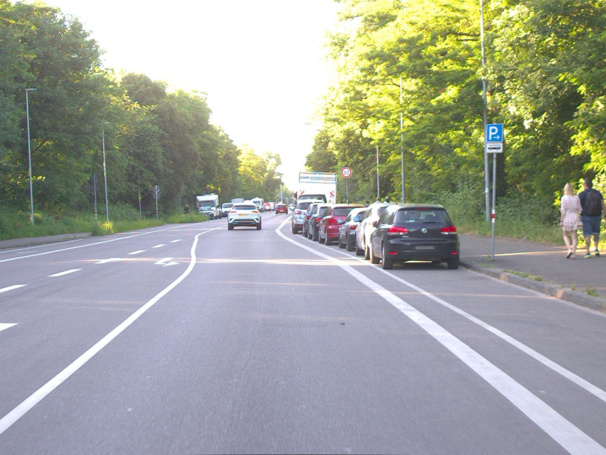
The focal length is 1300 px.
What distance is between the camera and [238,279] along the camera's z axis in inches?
992

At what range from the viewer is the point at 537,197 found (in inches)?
1819

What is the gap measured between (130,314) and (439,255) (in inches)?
499

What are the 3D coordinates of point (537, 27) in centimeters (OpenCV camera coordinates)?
(684, -580, 3796)

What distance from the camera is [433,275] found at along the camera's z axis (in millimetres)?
26650

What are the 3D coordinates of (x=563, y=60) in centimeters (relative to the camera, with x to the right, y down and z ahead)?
(770, -488, 3840)

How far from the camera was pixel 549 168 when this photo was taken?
48.2 meters

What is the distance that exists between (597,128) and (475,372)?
28442mm

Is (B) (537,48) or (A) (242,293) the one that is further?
(B) (537,48)

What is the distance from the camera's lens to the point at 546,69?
3796 centimetres

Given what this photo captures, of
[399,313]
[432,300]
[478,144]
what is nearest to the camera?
[399,313]

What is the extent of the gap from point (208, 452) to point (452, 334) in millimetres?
7442

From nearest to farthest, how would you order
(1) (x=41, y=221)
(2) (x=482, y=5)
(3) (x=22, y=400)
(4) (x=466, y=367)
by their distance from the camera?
(3) (x=22, y=400)
(4) (x=466, y=367)
(2) (x=482, y=5)
(1) (x=41, y=221)

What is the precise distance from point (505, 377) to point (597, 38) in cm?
2655

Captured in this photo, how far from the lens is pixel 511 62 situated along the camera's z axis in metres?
43.1

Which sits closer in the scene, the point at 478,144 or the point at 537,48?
the point at 537,48

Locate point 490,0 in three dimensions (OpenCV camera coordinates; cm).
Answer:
(673, -807, 4665)

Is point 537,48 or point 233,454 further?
point 537,48

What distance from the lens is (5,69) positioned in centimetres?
6001

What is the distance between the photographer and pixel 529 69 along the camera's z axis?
3784 centimetres

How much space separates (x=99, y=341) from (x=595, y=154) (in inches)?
1147

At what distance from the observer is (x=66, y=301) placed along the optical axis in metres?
19.9

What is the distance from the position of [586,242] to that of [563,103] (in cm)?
904
